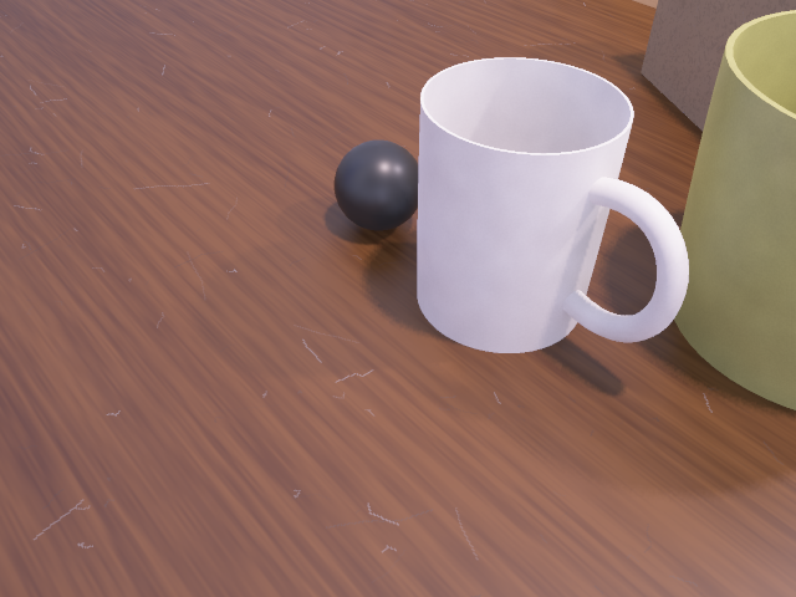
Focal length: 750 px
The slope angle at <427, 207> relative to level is 89 degrees.
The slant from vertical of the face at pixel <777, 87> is 3 degrees.
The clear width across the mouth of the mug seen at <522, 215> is 7cm.
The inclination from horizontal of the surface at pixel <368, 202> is 79 degrees.
